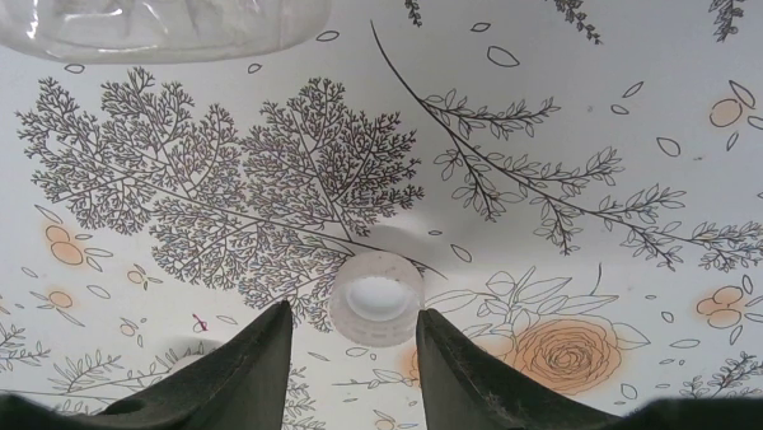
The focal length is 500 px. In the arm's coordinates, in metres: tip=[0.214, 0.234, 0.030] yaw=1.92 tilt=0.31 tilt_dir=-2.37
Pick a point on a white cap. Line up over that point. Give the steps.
White cap: at (377, 302)
Going straight down, the gripper lands at: (358, 287)
Gap right in the picture: about 0.006 m
Gap up in the picture: about -0.005 m
Picture right, in the arm's axes = (cos(yaw), sin(yaw)) = (cos(1.92), sin(1.92)) = (-0.342, 0.940)
Picture up, in the arm's axes = (-sin(yaw), cos(yaw)) = (-0.940, -0.342)
Move = gap right * picture right + gap up * picture up = 0.006 * (-0.342, 0.940) + (-0.005) * (-0.940, -0.342) = (0.003, 0.007) m
Goal = tip + move = (0.214, 0.234) + (0.003, 0.007) = (0.217, 0.241) m
Distance to move = sqrt(0.003^2 + 0.007^2) = 0.008 m
Lined up to begin with (within 0.02 m)? 0.008 < 0.02, so yes
